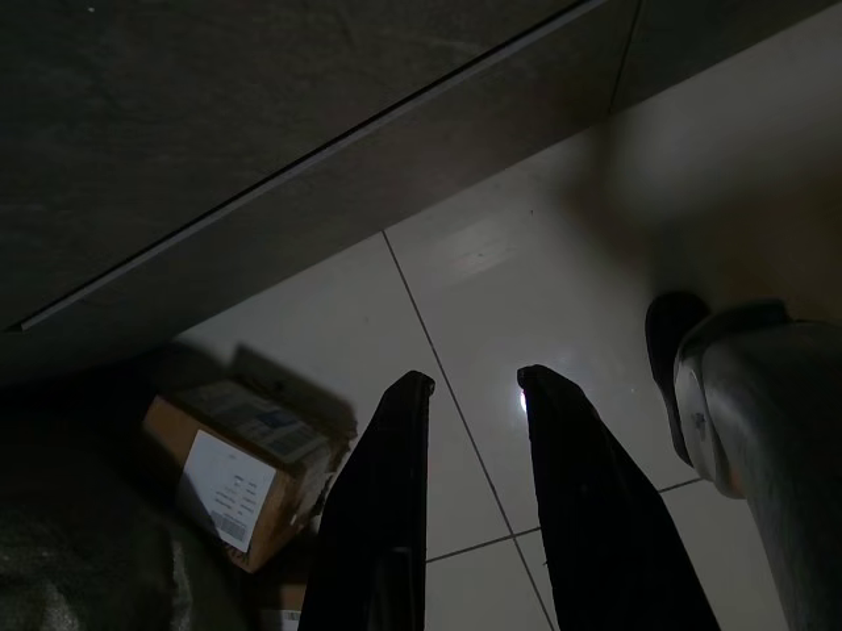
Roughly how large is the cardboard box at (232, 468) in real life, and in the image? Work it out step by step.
Actual span ≈ 22.3 cm
Edge pixels: (145, 421), (311, 510)
Apparent span = √((311 − 145)² + (510 − 421)²) = 188 px
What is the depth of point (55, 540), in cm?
44.9
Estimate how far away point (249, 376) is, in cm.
78.0
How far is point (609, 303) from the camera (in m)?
0.642
